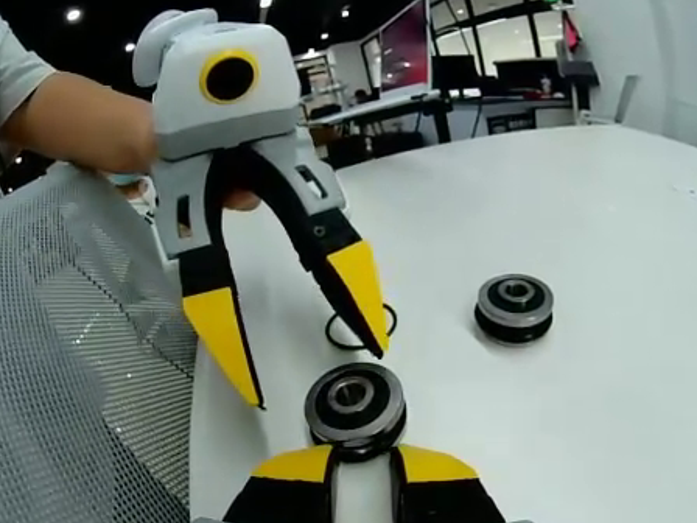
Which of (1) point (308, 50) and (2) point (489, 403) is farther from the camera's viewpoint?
(1) point (308, 50)

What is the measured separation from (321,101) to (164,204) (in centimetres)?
401.3

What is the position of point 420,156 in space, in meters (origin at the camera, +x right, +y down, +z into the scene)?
(0.132, -0.196, 0.579)

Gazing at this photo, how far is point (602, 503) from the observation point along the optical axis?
6.5 cm

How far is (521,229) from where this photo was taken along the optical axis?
0.255 metres

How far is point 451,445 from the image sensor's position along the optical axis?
111mm

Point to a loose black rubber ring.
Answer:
[344,347]

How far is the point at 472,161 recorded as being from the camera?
1.602ft

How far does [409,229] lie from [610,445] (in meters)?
0.244

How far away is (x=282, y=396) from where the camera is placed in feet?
0.513

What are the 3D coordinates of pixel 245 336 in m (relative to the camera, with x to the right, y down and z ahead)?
(-0.042, 0.030, 0.125)

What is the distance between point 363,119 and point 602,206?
1.691 feet

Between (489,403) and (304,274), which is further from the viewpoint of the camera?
(304,274)

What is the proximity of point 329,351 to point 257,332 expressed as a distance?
0.059m

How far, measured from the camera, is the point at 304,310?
0.221 meters

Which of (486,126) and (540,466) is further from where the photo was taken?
(486,126)

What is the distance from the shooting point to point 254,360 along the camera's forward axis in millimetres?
187

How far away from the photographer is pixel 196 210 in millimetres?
139
